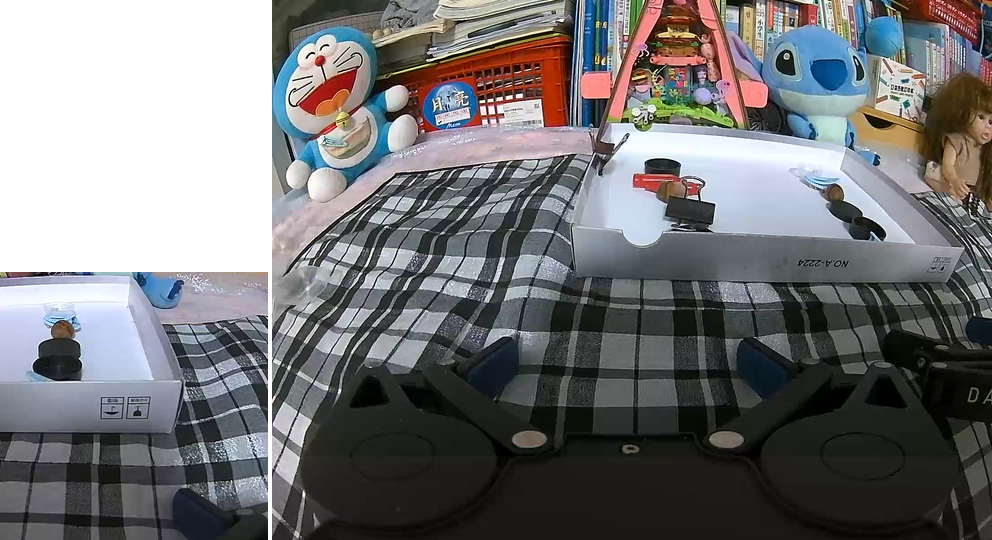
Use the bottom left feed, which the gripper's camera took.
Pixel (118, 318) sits 31.9 cm from the camera.
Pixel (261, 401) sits 21.4 cm from the camera.
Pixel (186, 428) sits 19.7 cm from the camera.
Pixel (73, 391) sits 16.9 cm from the camera.
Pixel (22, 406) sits 16.9 cm from the camera.
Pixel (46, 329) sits 29.1 cm from the camera.
